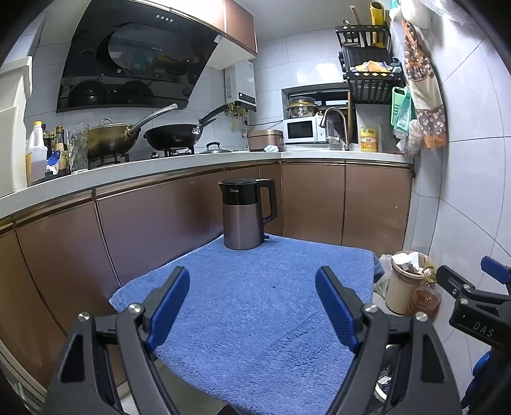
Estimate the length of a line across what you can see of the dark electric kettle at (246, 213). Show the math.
Real size ≈ 19.3 cm
Opposite edges: (222, 215), (277, 211)
Size in pixels = √((277 − 222)² + (215 − 211)²) = 55 px
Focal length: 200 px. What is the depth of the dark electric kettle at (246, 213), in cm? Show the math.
Depth = focal length × real size ÷ size in pixels = 200 × 19.3 ÷ 55 = 70.2 cm
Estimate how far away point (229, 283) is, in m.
0.49
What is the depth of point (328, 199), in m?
1.23
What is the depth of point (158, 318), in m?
0.07
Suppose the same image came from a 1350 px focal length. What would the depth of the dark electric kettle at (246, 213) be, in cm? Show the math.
Depth = focal length × real size ÷ size in pixels = 1350 × 19.3 ÷ 55 = 473.7 cm
